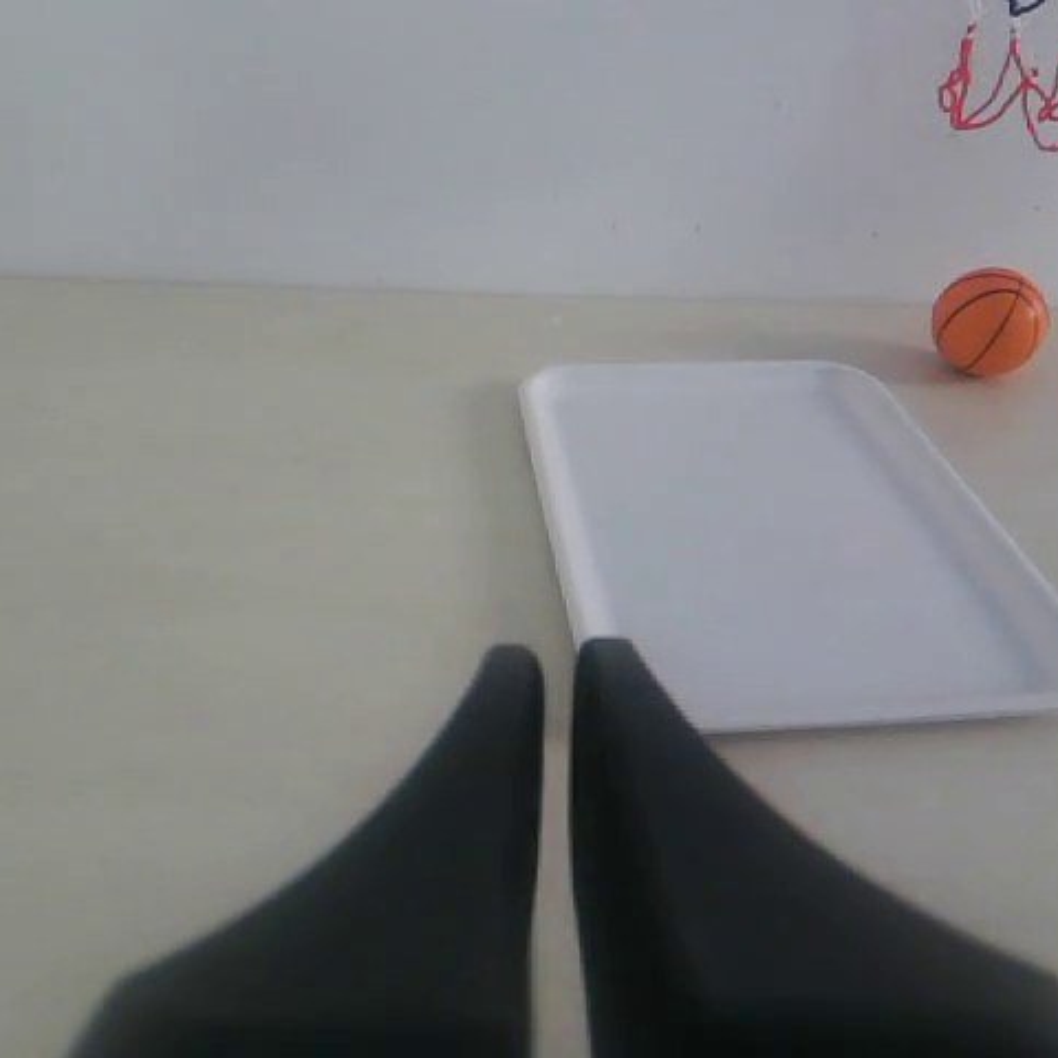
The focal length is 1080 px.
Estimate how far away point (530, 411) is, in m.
0.550
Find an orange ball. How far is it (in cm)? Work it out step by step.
Location: (990, 314)
Edges: (991, 270), (991, 375)
Apparent size = 375 - 270 = 105 px
Actual size: about 5.8 cm
Depth = focal length * actual size / apparent size = 1080 * 5.8 / 105 = 59.7 cm
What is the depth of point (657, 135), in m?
0.636
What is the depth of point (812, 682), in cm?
39.7
